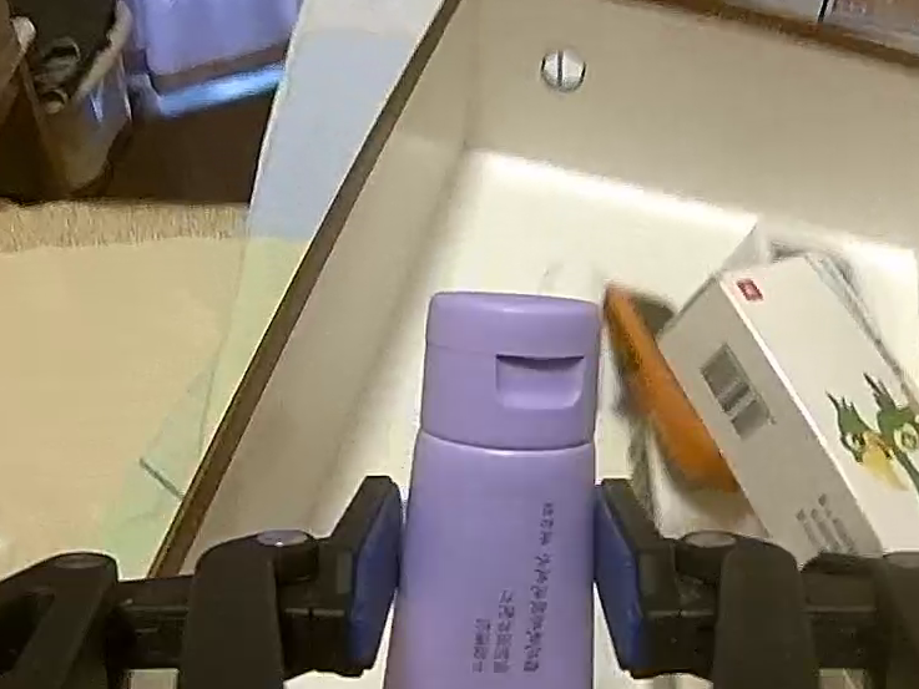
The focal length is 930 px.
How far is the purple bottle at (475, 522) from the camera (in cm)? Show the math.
True span ≈ 2.8 cm
Opposite edges: (406, 520), (592, 526)
Apparent span = sqrt((592 - 406)^2 + (526 - 520)^2) = 186 px
Depth = focal length * true span / apparent span = 930 * 2.8 / 186 = 14.0 cm
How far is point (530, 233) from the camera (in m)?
0.436
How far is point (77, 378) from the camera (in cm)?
68.3
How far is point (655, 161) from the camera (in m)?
0.445
